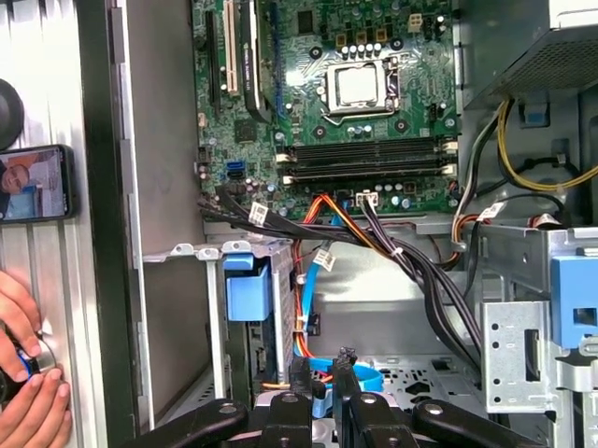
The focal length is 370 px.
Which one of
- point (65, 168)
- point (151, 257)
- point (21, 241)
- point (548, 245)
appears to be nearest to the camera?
point (548, 245)

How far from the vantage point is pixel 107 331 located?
0.215 metres

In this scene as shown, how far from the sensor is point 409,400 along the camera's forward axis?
0.980ft

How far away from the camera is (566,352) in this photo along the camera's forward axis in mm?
195

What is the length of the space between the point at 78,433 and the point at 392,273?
39.6 cm

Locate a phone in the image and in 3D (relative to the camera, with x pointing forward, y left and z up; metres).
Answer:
[38, 181], at (0.396, 0.282, 0.051)

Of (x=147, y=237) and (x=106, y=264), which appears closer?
(x=106, y=264)

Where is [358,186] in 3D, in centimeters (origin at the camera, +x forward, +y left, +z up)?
(34.3, -5.5, 3.9)

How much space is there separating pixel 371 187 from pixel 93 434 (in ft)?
1.349

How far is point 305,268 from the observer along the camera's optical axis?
33.3 centimetres

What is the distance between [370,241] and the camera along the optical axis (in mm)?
295

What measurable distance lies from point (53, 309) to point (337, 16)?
43.5cm

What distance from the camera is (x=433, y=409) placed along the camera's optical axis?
0.335ft

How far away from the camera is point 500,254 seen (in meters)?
0.252

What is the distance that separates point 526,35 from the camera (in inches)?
8.57

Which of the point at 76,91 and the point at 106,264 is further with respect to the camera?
the point at 76,91

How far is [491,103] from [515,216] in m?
0.104

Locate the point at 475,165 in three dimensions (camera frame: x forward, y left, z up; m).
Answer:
(0.332, -0.159, 0.057)
